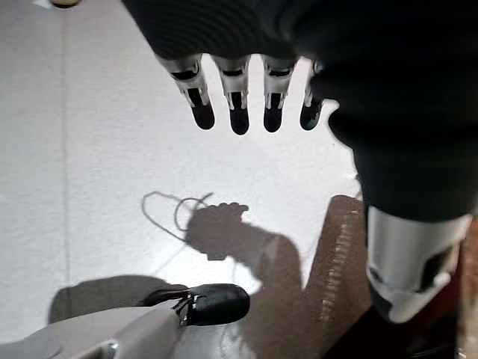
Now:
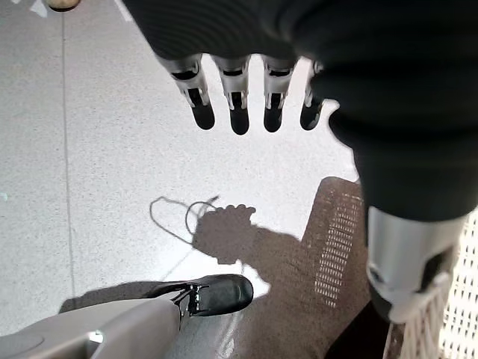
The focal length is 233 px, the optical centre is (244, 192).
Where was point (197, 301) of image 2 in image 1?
[194, 309]
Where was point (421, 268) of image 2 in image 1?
on the gripper
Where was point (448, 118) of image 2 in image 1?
on the gripper
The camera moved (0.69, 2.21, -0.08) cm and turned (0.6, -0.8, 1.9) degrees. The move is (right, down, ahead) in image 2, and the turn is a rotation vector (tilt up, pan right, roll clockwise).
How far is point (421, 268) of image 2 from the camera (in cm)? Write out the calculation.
Same point in image 1: it moves with the camera, so can't triangulate
Depth by eye: about 7.4 cm
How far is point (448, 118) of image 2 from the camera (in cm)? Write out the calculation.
Same point in image 1: it moves with the camera, so can't triangulate
Depth by eye: about 4.9 cm
